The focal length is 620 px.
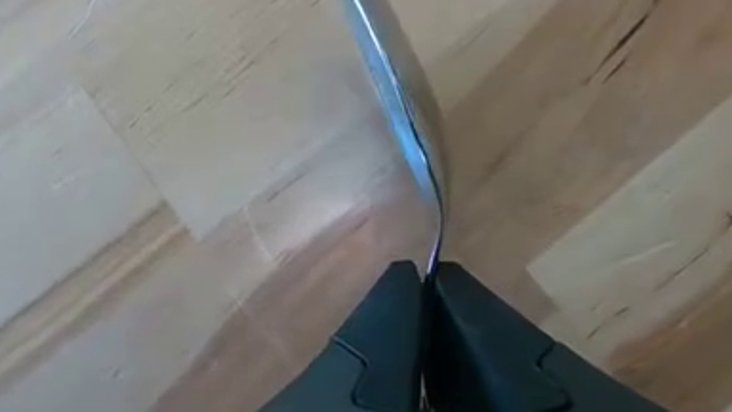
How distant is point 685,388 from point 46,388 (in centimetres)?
12.3

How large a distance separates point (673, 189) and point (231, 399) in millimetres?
96

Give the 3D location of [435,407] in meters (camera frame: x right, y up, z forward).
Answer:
(0.011, -0.030, 0.094)

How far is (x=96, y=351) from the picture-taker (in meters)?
0.121

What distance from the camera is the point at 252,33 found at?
12.8 centimetres

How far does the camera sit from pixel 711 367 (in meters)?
0.118

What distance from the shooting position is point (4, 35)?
12.9 cm

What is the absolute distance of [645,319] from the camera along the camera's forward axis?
0.119 m

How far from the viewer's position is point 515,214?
122 mm

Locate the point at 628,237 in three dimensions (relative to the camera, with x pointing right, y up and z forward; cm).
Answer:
(5.2, -0.6, 12.1)

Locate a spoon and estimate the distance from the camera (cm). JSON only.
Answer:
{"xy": [380, 39], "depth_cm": 12.4}

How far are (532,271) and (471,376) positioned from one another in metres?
0.052

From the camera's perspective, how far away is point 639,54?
0.412ft

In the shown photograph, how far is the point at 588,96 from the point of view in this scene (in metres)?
0.125

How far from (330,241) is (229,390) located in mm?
34
